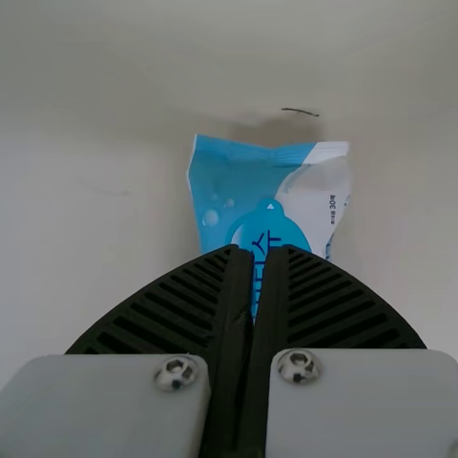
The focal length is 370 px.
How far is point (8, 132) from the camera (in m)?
0.206
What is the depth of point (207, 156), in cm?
18.6
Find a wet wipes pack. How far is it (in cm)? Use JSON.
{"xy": [260, 199], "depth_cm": 16.9}
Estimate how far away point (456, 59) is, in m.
0.230
